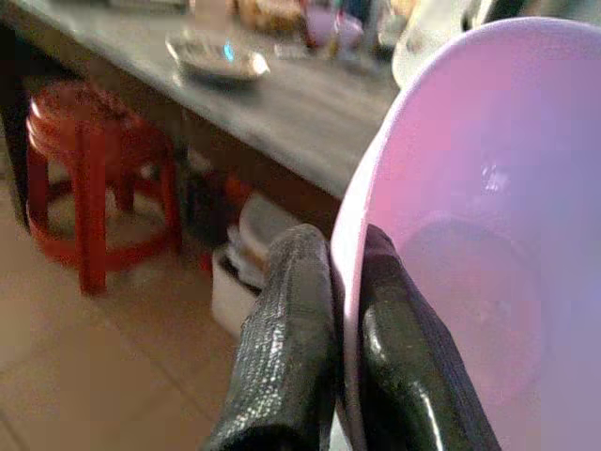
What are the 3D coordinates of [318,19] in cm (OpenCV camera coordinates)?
(4.7, -49.1, 92.6)

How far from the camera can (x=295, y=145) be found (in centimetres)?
40.8

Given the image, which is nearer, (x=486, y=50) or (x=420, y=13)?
(x=486, y=50)

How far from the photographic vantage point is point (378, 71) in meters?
0.829

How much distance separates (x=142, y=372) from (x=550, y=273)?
3.081 ft

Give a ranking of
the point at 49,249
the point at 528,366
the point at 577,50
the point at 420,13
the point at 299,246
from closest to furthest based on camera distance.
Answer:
the point at 299,246 < the point at 577,50 < the point at 528,366 < the point at 420,13 < the point at 49,249

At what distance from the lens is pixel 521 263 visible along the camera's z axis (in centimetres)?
15.2

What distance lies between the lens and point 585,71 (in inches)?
4.13

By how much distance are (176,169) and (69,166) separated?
0.830 ft

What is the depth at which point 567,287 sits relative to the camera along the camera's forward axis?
0.488ft

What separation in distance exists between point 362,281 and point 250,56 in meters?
0.545

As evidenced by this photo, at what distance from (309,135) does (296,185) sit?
0.198ft

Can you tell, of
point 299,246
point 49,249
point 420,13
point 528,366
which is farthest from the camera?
point 49,249

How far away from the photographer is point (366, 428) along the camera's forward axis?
2.45 inches

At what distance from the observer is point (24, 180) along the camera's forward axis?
3.572ft

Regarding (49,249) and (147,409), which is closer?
(147,409)

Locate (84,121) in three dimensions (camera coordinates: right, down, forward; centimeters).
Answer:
(-48.6, -22.2, 85.6)

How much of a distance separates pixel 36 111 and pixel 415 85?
1018 millimetres

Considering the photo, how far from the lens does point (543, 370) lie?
0.147m

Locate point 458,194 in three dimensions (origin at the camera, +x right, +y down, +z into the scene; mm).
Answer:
(61, -10, 145)

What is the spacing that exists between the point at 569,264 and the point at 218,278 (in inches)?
34.36

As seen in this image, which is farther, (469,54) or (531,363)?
(531,363)

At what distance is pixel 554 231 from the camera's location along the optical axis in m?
0.148
